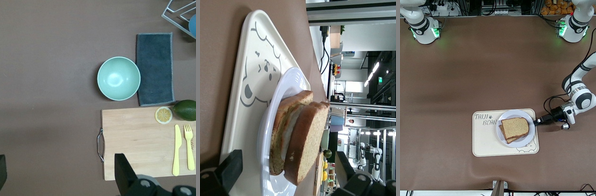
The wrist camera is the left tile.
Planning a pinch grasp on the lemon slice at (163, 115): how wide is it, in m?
Approx. 0.058 meters
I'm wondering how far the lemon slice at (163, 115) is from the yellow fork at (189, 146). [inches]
Approx. 5.5 inches
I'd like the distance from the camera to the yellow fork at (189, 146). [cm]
Approx. 61.3 centimeters
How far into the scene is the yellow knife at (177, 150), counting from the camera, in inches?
Approx. 24.1 inches
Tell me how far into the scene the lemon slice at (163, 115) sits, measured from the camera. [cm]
Approx. 60.6 centimeters
